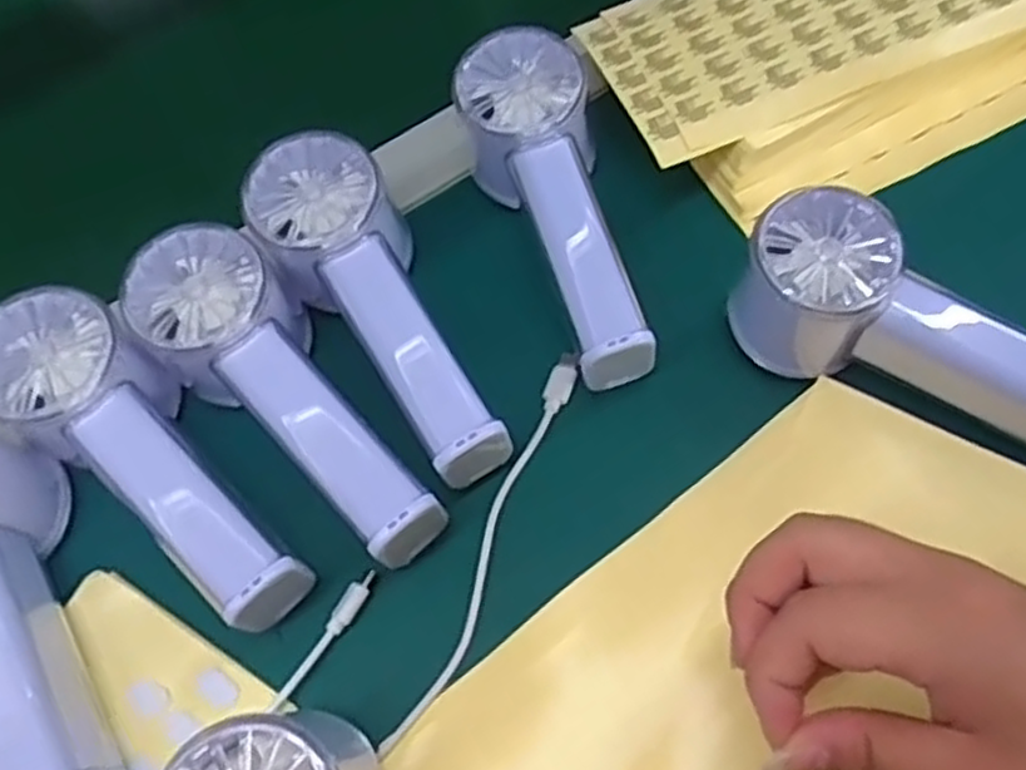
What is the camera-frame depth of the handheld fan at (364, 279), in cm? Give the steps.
Opposite edges: (273, 143), (508, 462)
Actual size across the view ≈ 16.2 cm
Size in the image = √((508 - 273)² + (462 - 143)²) = 396 px
Focal length ≈ 890 px
Depth = focal length × actual size / size in the image = 890 × 16.2 / 396 = 36.4 cm
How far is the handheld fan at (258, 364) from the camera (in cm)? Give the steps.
Opposite edges: (149, 242), (441, 533)
Actual size across the view ≈ 15.8 cm
Size in the image = √((441 - 149)² + (533 - 242)²) = 412 px
Depth = focal length × actual size / size in the image = 890 × 15.8 / 412 = 34.1 cm
